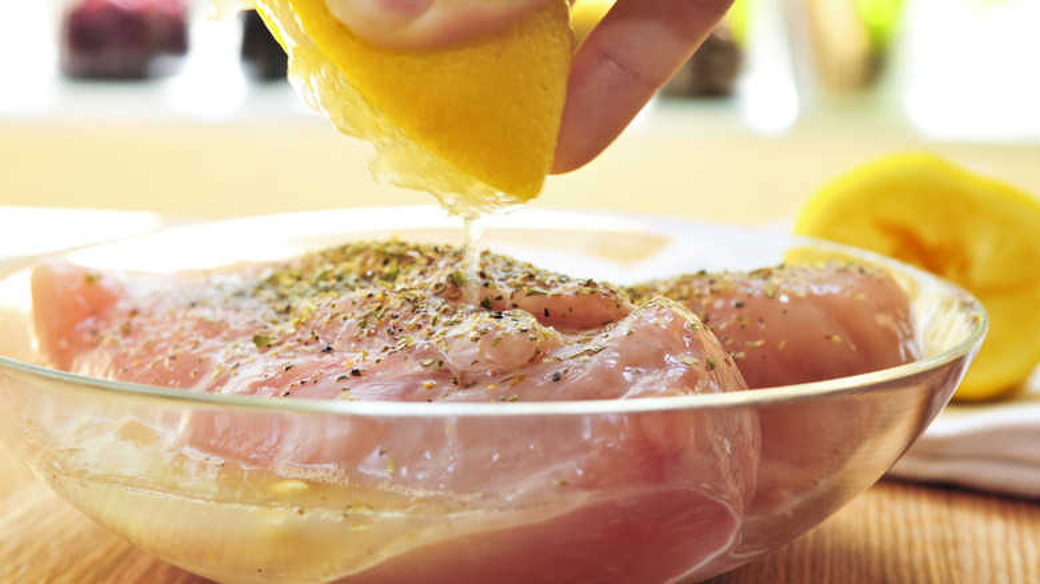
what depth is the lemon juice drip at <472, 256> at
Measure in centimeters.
40.5

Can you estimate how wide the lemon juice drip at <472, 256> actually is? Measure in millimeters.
4

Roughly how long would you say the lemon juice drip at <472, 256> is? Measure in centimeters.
2.1

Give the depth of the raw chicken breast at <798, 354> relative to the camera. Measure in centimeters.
41.5

